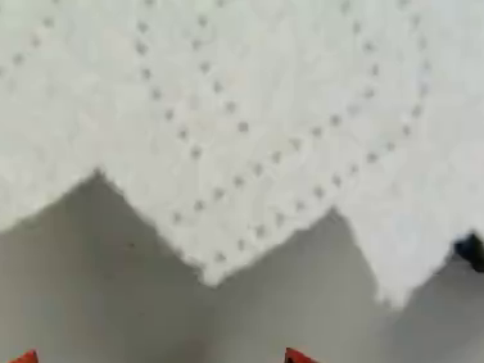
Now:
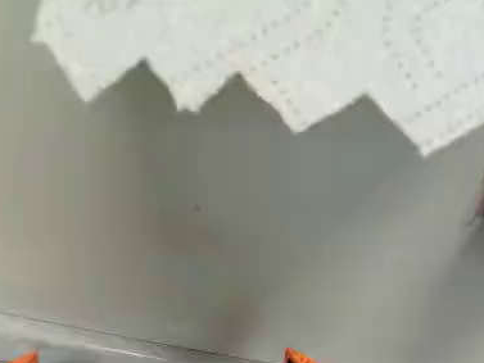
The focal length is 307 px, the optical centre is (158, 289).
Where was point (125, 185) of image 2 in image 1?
[49, 223]
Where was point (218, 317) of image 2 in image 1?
[172, 360]
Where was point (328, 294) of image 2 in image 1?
[285, 333]
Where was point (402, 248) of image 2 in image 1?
[358, 283]
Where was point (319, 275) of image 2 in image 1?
[273, 313]
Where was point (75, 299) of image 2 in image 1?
[12, 346]
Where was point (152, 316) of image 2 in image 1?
[99, 361]
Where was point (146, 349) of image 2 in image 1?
out of view
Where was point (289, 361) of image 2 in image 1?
on the gripper
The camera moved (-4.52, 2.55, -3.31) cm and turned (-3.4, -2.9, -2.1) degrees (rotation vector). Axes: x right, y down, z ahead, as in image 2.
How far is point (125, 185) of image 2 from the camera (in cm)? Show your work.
In image 1: (49, 223)
Lens distortion: small
With the camera's turn undone = (49, 223) rotated by (3.4, 2.9, 2.1) degrees = (68, 201)
Disparity in x = 68 - 125 = -57 px
Pixels from centre = 68 - 158 = -90 px
Depth = (focal length * move right - pixels from centre * move ahead) / disparity = (307 * (-4.52) - (-90) * (-3.31)) / (-57) = (-1387.64 - 297.9) / (-57) = -1685.54 / (-57) = 29.6 cm
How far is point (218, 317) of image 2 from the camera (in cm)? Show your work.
In image 1: (172, 360)
Lens distortion: small
With the camera's turn undone = (172, 360) rotated by (3.4, 2.9, 2.1) degrees = (185, 342)
Disparity in x = 185 - 218 = -33 px
Pixels from centre = 185 - 158 = 27 px
Depth = (focal length * move right - pixels from centre * move ahead) / disparity = (307 * (-4.52) - 27 * (-3.31)) / (-33) = (-1387.64 - (-89.37)) / (-33) = -1298.27 / (-33) = 39.3 cm
